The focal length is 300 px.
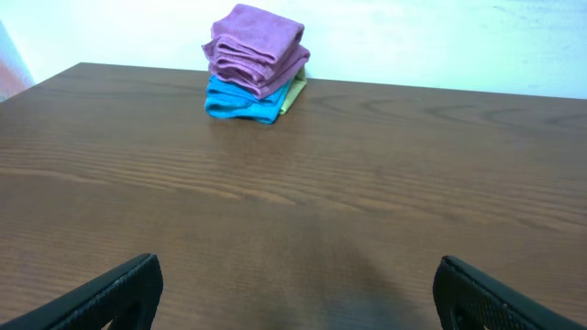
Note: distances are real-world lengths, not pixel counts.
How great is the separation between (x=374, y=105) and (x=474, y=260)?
31.1cm

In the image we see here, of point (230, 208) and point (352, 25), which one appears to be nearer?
point (230, 208)

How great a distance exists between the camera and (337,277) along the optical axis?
262 millimetres

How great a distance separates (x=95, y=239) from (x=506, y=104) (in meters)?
0.657

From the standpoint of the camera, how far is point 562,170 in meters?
0.387

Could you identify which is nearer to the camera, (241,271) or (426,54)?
(241,271)

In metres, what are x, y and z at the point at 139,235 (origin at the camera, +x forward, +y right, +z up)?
(0.293, -0.155, -0.069)

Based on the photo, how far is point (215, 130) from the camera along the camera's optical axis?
0.443 meters

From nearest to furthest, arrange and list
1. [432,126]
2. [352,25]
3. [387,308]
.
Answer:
[387,308] < [432,126] < [352,25]

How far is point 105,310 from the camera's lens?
0.069 meters

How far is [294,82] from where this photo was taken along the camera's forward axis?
553 millimetres

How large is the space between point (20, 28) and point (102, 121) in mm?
404

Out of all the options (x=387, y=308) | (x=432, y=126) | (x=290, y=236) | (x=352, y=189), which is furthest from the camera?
(x=432, y=126)

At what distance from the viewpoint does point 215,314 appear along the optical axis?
23.4 centimetres

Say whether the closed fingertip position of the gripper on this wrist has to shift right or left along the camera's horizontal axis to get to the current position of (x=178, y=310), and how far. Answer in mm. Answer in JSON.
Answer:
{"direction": "left", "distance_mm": 93}

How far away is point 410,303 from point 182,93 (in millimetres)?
484

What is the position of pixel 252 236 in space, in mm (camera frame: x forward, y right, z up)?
(294, -43, -70)

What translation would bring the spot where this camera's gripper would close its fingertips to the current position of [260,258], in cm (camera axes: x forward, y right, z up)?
(18.0, -3.2, -5.3)

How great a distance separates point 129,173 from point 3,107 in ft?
1.039

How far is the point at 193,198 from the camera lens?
333mm

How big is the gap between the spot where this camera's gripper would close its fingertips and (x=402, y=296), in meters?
0.194

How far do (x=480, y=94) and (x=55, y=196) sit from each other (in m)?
0.684

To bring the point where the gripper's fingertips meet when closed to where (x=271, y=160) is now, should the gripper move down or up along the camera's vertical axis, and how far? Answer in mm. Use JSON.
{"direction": "up", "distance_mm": 40}

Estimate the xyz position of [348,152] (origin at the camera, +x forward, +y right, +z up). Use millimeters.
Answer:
(409, 72, 18)

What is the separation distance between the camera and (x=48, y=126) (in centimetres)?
44.4

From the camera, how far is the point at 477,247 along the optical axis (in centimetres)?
29.0

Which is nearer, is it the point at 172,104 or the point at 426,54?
the point at 172,104
